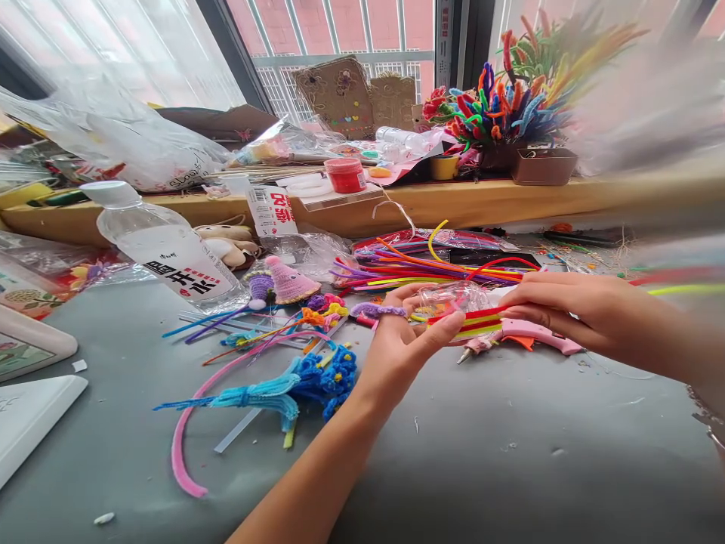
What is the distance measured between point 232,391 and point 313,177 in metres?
0.429

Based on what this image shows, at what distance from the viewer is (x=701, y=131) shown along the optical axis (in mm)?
334

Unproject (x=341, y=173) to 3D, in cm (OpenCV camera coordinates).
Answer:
(-2.9, -20.9, 39.7)

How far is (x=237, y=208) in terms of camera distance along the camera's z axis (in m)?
0.525

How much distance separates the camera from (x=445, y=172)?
46.1 centimetres

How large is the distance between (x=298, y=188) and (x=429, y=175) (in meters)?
0.257

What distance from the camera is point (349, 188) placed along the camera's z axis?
1.341 feet

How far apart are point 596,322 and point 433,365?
7.67 inches

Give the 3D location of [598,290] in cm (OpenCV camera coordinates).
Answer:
(12.6, 1.4, 10.3)

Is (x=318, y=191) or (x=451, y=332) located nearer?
(x=451, y=332)

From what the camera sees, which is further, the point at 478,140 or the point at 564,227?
the point at 564,227

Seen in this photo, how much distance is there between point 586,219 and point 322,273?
2.008ft

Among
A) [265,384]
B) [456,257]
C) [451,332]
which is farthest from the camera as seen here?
[456,257]

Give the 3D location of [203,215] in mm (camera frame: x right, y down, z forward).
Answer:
(-291, -146, 545)

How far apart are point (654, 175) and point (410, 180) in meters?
0.491

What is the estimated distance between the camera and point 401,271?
0.372 metres

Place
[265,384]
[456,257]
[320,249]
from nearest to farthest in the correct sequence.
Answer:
[265,384]
[320,249]
[456,257]

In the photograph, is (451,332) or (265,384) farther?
(265,384)

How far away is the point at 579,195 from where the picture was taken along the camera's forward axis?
382mm

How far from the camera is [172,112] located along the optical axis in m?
0.723

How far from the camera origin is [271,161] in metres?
0.597

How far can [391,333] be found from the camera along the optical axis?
0.181m

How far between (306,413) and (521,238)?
0.550 meters
